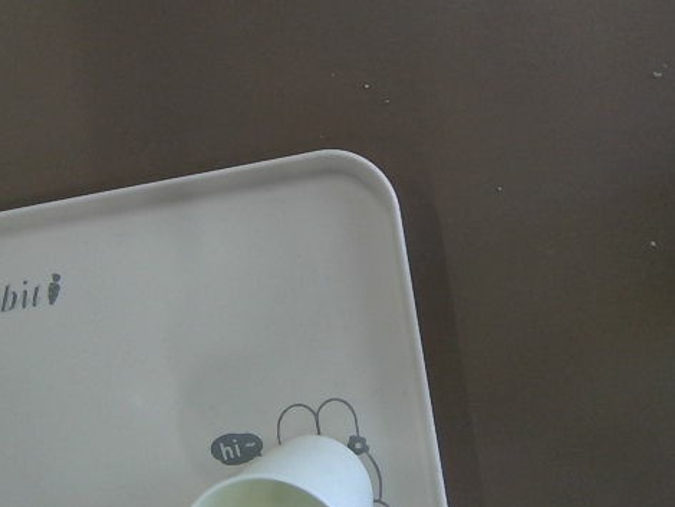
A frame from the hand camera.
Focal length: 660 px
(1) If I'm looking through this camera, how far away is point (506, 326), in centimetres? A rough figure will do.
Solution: 32 cm
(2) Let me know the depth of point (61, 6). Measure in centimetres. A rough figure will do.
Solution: 36 cm
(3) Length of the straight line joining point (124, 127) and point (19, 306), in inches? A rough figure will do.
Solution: 5 in
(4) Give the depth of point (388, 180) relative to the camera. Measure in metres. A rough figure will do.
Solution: 0.33 m
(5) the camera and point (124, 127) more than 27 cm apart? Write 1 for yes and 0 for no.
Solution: 1
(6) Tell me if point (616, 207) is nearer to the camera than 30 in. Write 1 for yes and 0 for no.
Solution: 1
